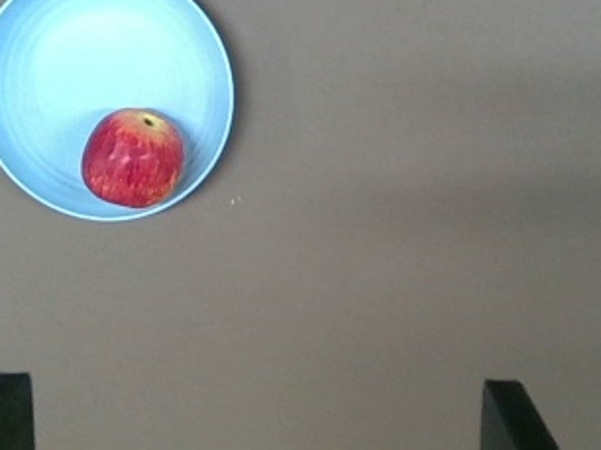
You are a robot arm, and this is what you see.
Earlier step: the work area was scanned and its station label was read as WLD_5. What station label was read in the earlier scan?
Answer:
WLD_5
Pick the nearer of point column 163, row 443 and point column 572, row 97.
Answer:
point column 572, row 97
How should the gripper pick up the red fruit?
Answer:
Close the jaws gently around its sides and lift slowly so it isn't bruised or dropped.
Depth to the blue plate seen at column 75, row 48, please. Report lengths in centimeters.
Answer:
58.0
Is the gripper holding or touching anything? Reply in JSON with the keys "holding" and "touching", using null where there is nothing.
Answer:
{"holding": null, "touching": null}
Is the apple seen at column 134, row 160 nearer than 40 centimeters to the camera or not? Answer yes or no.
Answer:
No.
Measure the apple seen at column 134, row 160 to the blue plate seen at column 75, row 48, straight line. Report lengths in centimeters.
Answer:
11.1
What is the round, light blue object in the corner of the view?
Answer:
A plate
